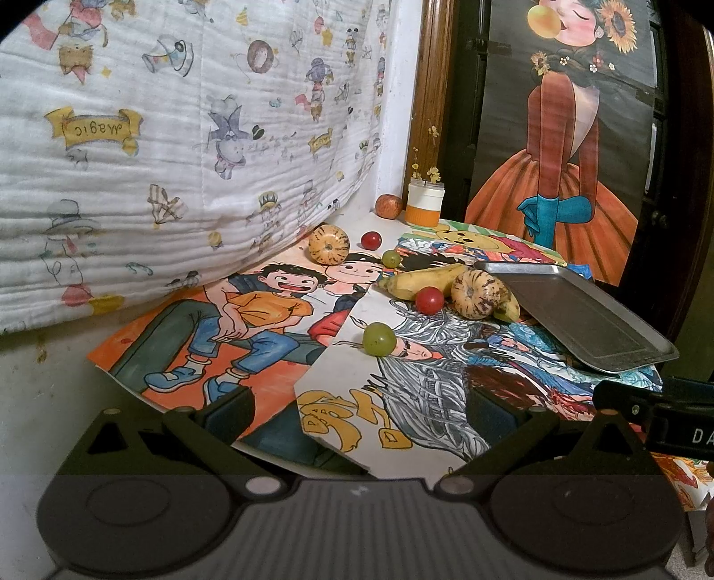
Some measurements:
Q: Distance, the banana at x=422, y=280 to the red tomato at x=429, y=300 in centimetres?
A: 3.2 centimetres
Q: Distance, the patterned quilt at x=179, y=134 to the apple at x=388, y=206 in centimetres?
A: 59.4 centimetres
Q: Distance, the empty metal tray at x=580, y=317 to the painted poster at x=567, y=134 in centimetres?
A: 74.3 centimetres
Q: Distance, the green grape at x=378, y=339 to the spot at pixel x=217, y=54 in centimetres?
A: 26.3 centimetres
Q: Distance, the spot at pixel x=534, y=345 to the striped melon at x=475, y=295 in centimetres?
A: 7.8 centimetres
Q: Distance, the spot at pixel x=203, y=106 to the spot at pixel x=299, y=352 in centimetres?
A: 20.6 centimetres
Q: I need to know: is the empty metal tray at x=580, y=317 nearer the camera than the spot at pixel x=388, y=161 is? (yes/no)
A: Yes.
